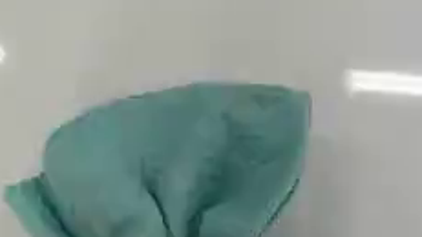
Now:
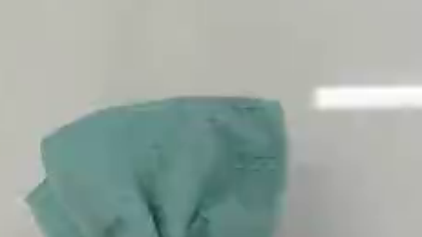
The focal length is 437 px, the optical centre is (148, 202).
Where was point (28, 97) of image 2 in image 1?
[130, 79]
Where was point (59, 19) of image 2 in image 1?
out of view
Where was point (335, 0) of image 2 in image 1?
out of view
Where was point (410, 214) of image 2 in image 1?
out of view
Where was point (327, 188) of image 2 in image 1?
out of view
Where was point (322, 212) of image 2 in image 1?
out of view
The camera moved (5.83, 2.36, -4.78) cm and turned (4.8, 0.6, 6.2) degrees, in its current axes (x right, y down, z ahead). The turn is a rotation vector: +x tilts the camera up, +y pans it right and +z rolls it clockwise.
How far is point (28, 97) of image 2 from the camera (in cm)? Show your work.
In image 1: (130, 79)
Lens distortion: small
Corrected for the turn = (130, 79) rotated by (-4.8, -0.6, -6.2) degrees = (115, 120)
Disparity in x = 115 - 28 = 87 px
Pixels from centre = 115 - 148 = -33 px
Depth = (focal length * move right - pixels from centre * move ahead) / disparity = (437 * 5.83 - (-33) * (-4.78)) / 87 = (2547.71 - 157.74) / 87 = 2389.97 / 87 = 27.5 cm
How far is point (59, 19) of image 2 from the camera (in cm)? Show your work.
In image 1: out of view, so can't triangulate
Depth ~ 28.6 cm
